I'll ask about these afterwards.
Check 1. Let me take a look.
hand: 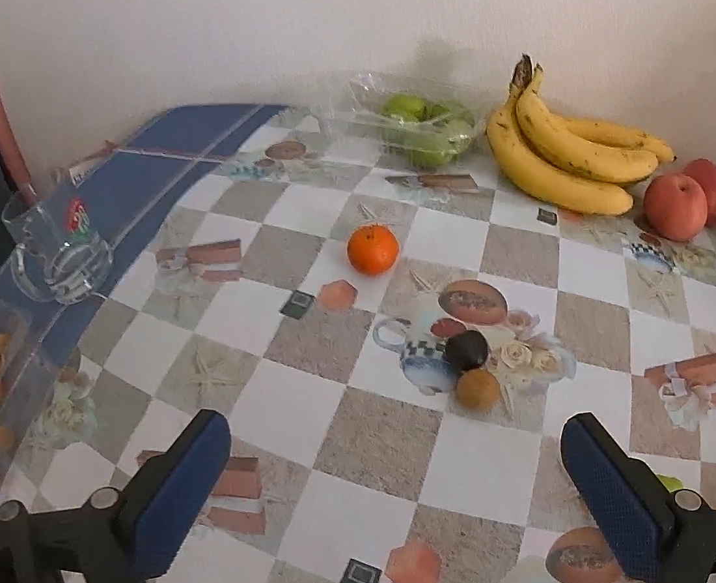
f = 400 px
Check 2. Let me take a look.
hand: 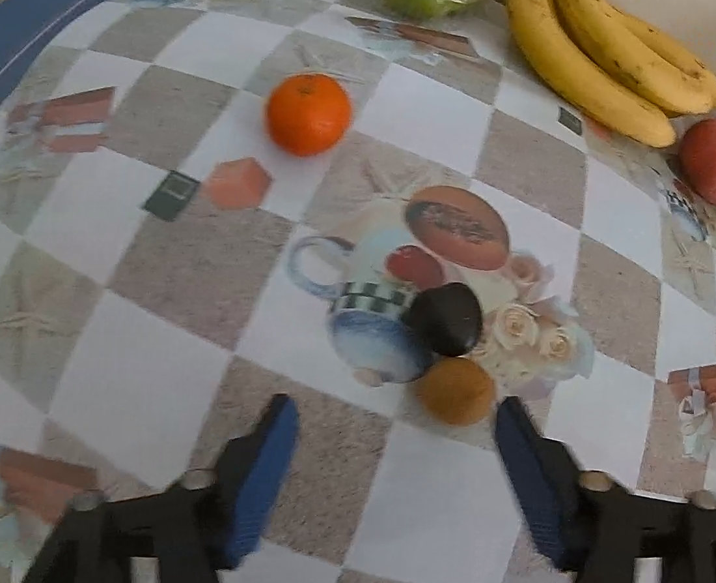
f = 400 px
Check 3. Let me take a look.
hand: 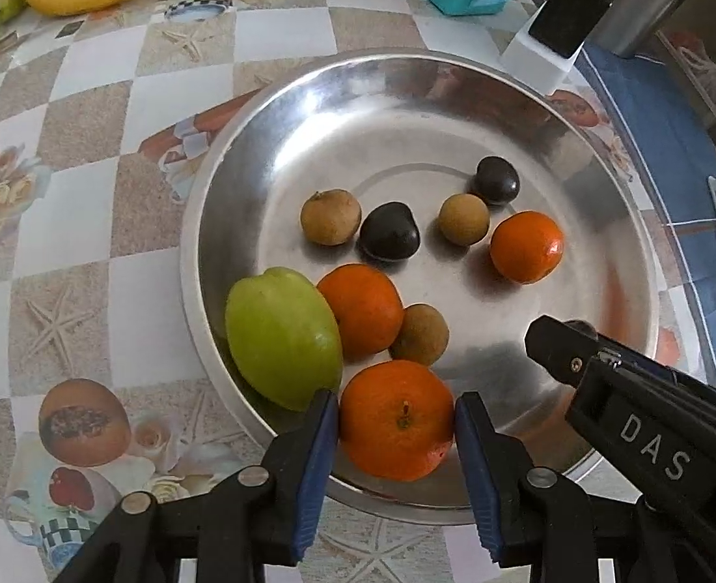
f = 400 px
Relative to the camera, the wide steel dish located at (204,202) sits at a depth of 15 centimetres.
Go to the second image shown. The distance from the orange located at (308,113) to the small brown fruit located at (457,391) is 12 centimetres.
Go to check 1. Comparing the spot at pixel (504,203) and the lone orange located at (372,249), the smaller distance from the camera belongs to the lone orange located at (372,249).
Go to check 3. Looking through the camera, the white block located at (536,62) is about 24 centimetres away.
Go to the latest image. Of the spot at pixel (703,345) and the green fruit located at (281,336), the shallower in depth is the green fruit located at (281,336).
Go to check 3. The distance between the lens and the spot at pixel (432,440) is 11 centimetres.
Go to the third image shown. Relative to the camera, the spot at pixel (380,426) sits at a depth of 11 centimetres.
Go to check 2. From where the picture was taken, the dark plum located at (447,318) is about 14 centimetres away.
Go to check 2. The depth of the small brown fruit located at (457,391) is 13 centimetres.
